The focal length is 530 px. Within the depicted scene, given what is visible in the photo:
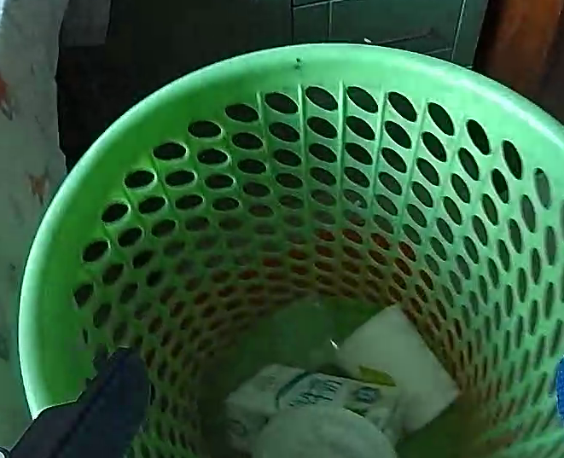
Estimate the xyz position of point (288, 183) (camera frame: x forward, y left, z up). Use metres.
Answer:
(0.340, -0.004, 0.029)

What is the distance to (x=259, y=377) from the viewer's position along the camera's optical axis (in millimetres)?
375

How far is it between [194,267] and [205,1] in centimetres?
50.7

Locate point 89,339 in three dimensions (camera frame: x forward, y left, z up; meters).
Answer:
(0.224, 0.088, -0.050)

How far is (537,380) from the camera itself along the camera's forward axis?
9.78 inches

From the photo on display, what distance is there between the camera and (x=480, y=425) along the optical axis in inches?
12.45

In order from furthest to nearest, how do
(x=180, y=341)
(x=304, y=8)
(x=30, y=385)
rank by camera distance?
(x=304, y=8) > (x=180, y=341) > (x=30, y=385)

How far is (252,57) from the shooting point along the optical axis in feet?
0.907

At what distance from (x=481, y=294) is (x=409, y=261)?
64mm

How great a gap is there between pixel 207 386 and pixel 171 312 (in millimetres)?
86

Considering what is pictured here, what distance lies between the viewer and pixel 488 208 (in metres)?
0.290

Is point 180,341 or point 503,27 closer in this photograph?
point 180,341

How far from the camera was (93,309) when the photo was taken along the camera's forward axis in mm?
234

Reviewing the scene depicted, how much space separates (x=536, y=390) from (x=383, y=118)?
0.176m

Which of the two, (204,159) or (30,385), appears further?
(204,159)

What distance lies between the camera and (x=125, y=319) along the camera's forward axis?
0.268m

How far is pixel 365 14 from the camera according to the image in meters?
0.808

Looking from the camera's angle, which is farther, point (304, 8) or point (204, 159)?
point (304, 8)

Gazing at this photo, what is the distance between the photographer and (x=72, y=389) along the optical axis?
18.9 cm

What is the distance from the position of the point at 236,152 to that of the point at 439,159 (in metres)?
0.120

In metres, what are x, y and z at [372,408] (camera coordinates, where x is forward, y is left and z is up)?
(0.326, -0.057, -0.117)

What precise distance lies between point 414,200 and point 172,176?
0.152 m

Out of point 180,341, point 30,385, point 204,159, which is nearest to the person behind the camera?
point 30,385
